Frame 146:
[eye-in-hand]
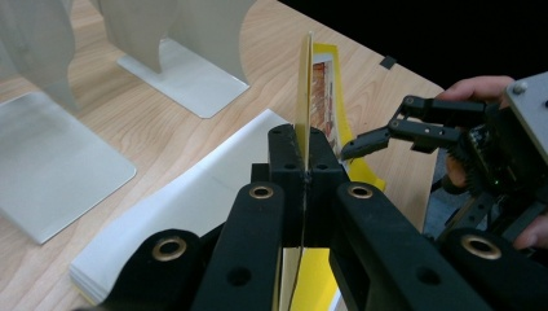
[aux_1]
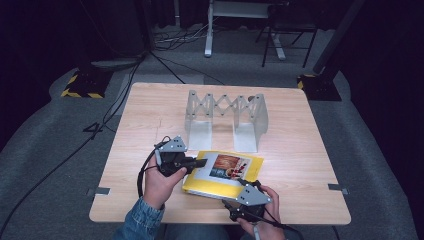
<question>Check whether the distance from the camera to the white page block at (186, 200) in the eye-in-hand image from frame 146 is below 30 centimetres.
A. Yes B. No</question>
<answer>A. Yes</answer>
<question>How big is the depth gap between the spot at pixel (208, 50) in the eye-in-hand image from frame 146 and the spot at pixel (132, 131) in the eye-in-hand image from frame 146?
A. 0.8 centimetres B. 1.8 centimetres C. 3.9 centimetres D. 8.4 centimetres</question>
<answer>D. 8.4 centimetres</answer>
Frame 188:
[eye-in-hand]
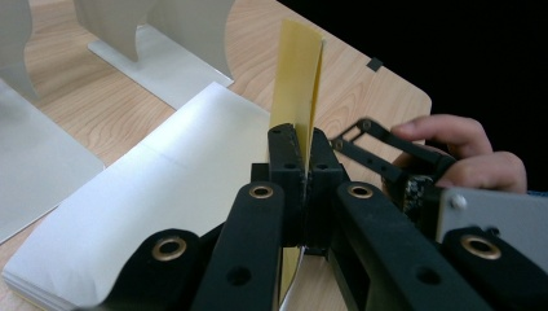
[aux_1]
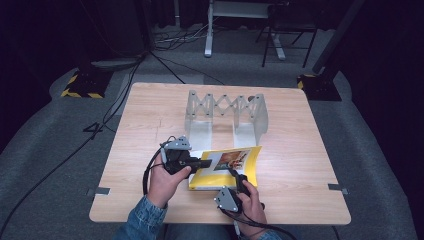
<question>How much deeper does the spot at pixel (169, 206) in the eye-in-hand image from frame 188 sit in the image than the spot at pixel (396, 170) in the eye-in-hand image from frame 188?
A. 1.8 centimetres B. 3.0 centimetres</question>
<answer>B. 3.0 centimetres</answer>
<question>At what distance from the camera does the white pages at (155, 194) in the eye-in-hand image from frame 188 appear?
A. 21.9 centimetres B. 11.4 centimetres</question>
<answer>A. 21.9 centimetres</answer>
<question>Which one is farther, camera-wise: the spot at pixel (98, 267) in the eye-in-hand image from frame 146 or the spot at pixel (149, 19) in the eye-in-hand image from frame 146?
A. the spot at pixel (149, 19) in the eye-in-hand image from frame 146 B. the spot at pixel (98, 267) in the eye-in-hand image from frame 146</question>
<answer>A. the spot at pixel (149, 19) in the eye-in-hand image from frame 146</answer>
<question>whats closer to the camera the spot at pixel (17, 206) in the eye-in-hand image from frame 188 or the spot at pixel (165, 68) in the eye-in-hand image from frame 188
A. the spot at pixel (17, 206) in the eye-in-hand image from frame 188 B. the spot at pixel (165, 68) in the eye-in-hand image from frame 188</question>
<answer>A. the spot at pixel (17, 206) in the eye-in-hand image from frame 188</answer>
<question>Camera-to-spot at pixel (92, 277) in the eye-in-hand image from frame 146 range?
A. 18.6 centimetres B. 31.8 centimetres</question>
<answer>A. 18.6 centimetres</answer>
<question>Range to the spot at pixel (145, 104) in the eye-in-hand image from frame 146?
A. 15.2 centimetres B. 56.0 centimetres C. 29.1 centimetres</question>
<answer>C. 29.1 centimetres</answer>
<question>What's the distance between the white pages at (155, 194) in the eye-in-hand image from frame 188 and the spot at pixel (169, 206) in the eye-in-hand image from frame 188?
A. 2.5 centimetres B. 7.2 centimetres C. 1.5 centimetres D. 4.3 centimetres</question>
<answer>C. 1.5 centimetres</answer>
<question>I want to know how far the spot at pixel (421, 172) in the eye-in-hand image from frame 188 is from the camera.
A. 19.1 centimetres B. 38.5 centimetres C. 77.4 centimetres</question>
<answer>A. 19.1 centimetres</answer>
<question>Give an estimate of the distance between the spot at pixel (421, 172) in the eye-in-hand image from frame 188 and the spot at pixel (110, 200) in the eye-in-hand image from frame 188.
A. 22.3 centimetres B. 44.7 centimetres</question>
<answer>A. 22.3 centimetres</answer>
